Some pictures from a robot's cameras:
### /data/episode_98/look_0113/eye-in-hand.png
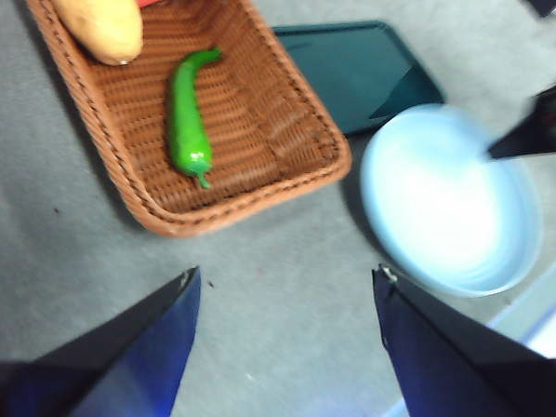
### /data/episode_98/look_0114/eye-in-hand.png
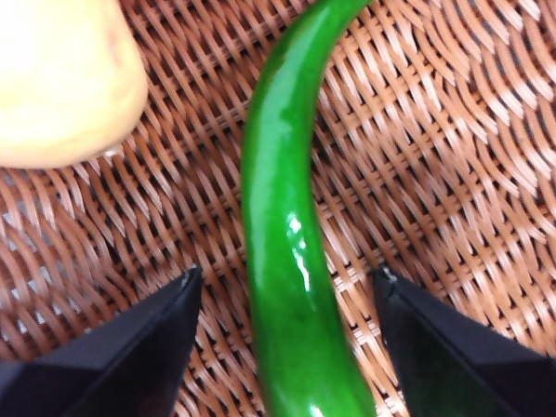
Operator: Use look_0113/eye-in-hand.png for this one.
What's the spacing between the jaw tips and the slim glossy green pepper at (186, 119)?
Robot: about 0.242 m
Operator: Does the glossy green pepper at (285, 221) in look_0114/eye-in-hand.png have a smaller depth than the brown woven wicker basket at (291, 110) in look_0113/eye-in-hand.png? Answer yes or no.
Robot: yes
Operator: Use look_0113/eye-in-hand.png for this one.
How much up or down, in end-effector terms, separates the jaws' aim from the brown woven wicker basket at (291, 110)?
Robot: up by 0.008 m
